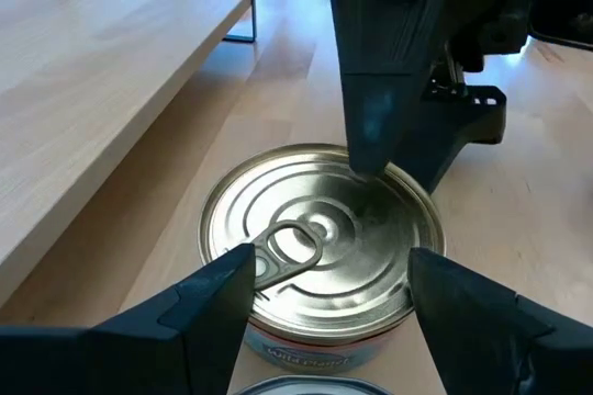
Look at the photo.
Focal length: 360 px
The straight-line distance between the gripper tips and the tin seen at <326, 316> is 0.016 metres.
